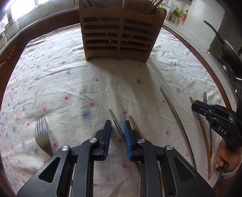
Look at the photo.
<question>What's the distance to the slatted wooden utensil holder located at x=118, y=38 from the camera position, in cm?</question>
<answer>about 14.5 cm</answer>
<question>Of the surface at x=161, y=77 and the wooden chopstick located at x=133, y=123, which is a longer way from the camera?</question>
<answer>the surface at x=161, y=77</answer>
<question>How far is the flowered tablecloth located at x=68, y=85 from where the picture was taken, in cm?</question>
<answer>about 14.8 cm</answer>
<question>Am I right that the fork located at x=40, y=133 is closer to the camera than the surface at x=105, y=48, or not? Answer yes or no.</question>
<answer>yes</answer>
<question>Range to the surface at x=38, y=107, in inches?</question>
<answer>about 4.7 in</answer>
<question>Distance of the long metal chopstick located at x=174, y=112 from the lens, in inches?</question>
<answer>about 5.8 in</answer>
